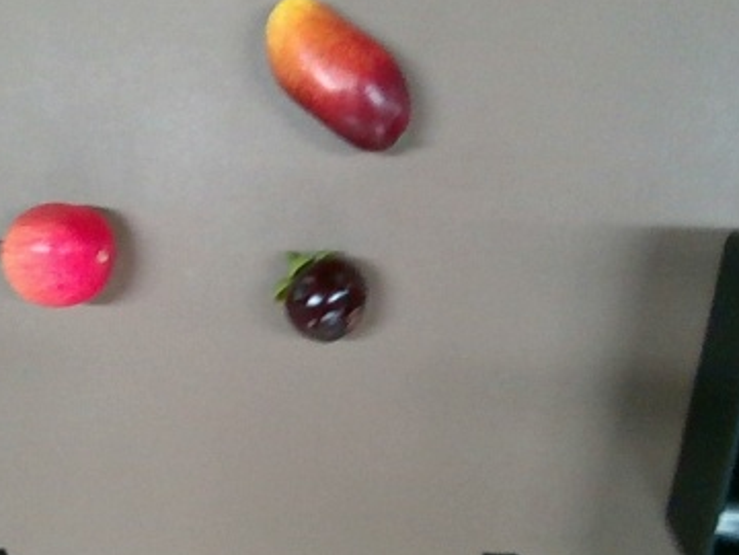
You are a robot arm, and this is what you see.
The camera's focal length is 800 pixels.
**From this vantage point, how far off is the surface at 142,307? (Unit: millimeters) Number only.**
602

**Determine whether the surface at 241,165 is located at a distance greater than 330 mm from the camera. Write 1 for yes and 0 for no.**
1

**Depth check: which is nearer the camera, the surface at 737,356 or the surface at 553,416?**
surface at 737,356

**How much distance separates the camera from the surface at 19,420? (Unit: millimeters) Number only.**
620

**Give me the depth of the surface at 35,130. (Unit: millimeters) Number only.**
590

**how far away is the surface at 142,307 from the surface at 68,551
(Unit: millimeters) Number only.**
219

